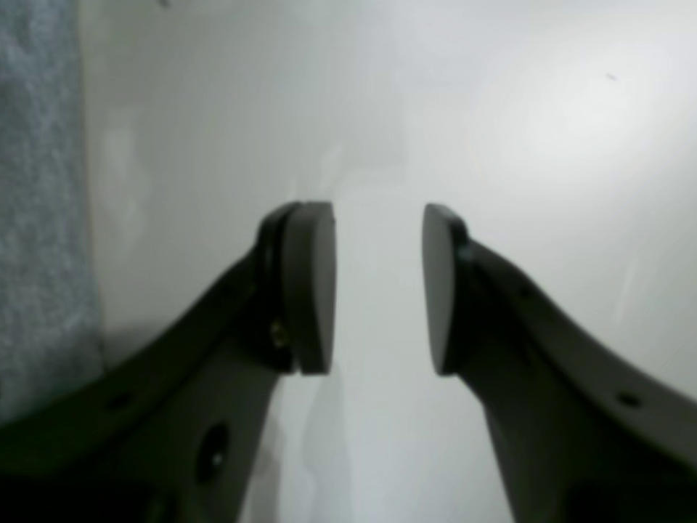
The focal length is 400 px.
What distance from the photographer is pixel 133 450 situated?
0.170ft

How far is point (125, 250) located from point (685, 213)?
285 mm

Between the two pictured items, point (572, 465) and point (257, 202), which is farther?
point (257, 202)

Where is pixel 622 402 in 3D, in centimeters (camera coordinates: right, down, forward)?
(3.7, 1.9, 5.1)

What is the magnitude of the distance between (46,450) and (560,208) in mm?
218

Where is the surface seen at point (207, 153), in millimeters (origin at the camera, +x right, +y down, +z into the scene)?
(-64, -49, 186)

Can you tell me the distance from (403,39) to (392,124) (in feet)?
0.137

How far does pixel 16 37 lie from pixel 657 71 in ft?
0.961

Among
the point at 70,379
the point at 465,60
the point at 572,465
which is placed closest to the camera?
the point at 572,465

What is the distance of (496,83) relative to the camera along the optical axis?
195mm

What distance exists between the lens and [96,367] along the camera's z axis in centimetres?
16.5

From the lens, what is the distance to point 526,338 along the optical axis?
0.214 feet

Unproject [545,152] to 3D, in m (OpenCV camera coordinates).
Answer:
(0.103, -0.057, 0.200)

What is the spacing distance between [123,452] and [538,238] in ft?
0.662

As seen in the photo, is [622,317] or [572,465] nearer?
[572,465]

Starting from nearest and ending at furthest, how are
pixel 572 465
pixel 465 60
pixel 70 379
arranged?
pixel 572 465, pixel 70 379, pixel 465 60

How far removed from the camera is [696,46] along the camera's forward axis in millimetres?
201

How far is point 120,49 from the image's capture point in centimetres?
18.2

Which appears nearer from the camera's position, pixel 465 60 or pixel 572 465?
pixel 572 465

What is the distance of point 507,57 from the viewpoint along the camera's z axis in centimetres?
19.5

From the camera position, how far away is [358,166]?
19.2cm

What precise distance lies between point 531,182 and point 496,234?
0.032 m

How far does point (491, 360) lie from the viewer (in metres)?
0.079
